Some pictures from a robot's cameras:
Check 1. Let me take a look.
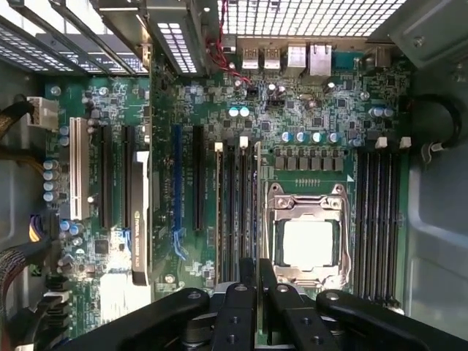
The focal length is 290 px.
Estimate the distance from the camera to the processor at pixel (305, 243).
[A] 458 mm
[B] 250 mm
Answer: B
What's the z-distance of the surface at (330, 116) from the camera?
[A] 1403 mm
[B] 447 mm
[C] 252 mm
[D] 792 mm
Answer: C
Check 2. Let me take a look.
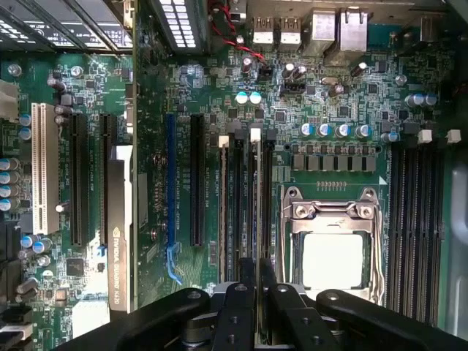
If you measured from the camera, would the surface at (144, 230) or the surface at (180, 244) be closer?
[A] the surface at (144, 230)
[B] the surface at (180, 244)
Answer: A
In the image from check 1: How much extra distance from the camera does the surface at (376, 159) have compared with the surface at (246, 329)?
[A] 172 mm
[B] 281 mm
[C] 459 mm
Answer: A
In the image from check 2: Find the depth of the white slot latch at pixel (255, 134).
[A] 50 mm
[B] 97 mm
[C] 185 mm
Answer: C
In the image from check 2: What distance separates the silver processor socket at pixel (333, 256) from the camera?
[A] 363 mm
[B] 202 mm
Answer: B
